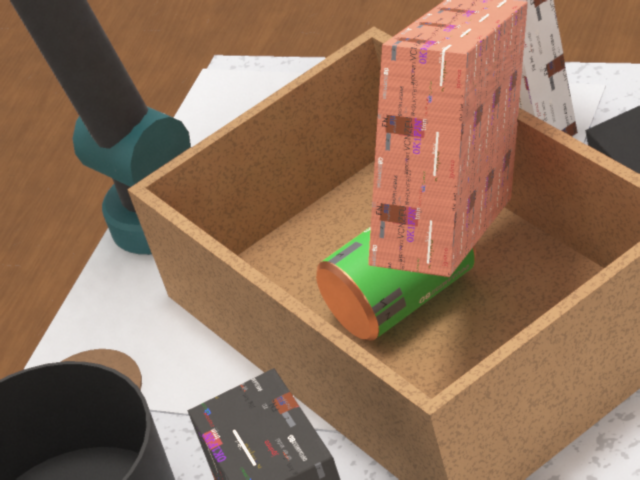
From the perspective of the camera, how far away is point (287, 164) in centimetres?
170.2

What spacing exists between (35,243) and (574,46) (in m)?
0.800

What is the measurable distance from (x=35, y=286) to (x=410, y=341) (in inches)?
47.89

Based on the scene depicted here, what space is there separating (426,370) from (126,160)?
0.314m

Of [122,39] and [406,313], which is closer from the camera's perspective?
[406,313]

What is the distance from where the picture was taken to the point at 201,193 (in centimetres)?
165.6

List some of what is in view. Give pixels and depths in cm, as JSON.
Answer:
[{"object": "box", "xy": [446, 133], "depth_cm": 137.2}]

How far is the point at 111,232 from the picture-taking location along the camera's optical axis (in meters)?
1.750

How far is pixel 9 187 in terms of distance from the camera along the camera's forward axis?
2.894m

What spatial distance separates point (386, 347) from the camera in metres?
1.588

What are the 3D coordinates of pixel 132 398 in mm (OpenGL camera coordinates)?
(-140, -118, -1508)

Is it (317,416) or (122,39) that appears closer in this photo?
(317,416)

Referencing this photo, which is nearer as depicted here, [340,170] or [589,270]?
[589,270]

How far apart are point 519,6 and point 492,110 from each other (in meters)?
0.105

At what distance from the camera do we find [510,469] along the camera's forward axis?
4.735ft

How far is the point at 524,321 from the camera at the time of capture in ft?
5.167

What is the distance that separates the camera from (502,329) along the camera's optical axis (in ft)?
5.163

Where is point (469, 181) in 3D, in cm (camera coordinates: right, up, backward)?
(10.5, 4.1, -142.2)
